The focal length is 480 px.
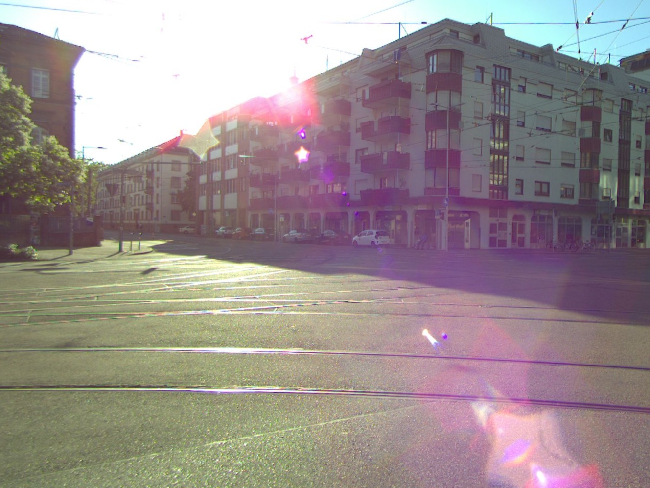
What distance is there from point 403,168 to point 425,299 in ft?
99.1

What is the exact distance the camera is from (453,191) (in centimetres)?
3528

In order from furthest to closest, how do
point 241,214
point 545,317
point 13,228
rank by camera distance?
point 241,214 > point 13,228 > point 545,317

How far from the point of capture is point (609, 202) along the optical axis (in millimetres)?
39069

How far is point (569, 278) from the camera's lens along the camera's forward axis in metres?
14.2

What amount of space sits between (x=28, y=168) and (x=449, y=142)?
26269 millimetres

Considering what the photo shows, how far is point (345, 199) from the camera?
45.1 metres

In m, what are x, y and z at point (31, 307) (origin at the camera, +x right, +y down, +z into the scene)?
(-5.00, 1.04, 8.80)

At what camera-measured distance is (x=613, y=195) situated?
1795 inches

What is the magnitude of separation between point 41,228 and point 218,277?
2099 cm

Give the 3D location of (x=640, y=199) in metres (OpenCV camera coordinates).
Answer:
(33.10, -4.49, 47.64)

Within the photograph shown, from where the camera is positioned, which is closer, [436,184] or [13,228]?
[13,228]

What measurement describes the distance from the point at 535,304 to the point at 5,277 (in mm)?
12736

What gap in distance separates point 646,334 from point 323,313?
5.04 meters

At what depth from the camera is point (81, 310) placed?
28.2 feet

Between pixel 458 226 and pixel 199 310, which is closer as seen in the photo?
pixel 199 310

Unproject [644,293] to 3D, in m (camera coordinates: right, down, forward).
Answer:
(7.55, 1.14, 10.78)

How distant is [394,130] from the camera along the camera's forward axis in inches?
1529

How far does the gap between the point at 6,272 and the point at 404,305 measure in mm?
11221

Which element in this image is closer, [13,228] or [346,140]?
[13,228]

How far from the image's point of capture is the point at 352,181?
4508 cm

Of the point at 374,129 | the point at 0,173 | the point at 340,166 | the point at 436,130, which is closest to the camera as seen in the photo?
the point at 0,173

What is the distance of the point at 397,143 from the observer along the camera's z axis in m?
38.1
